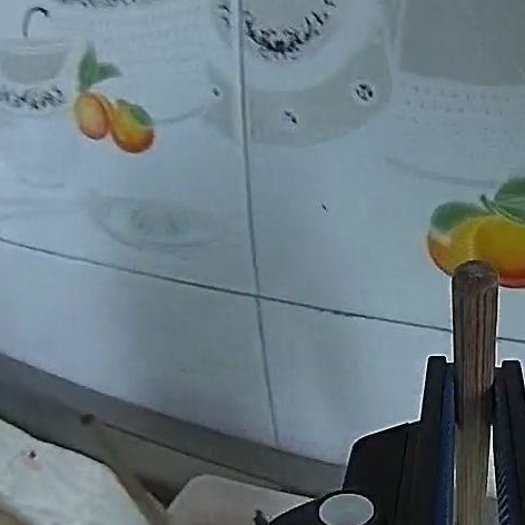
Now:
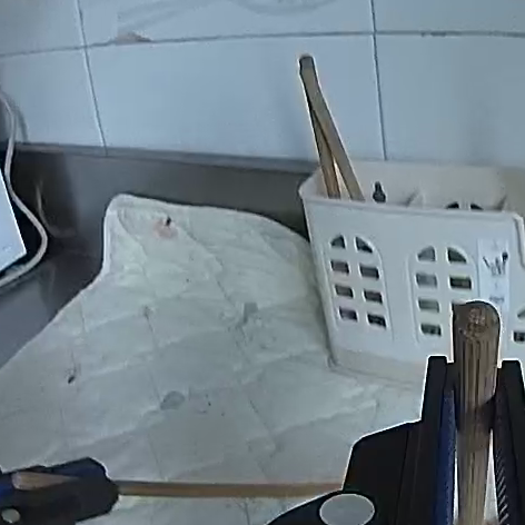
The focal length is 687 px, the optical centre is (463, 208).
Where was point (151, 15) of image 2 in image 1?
[0, 209]
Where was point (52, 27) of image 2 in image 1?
out of view
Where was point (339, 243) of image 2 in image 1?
out of view
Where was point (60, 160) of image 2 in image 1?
out of view
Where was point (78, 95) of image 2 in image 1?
out of view
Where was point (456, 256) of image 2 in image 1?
out of view
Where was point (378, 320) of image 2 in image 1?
out of view
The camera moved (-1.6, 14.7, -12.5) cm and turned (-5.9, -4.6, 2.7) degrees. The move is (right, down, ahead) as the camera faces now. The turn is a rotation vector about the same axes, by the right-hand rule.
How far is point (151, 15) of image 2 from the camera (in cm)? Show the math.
Same point in image 1: (0, 209)
Lens distortion: too large to triangulate
Estimated depth ≈ 55.8 cm
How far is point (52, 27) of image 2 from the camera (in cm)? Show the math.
Same point in image 1: out of view, so can't triangulate
Estimated depth ≈ 60.4 cm
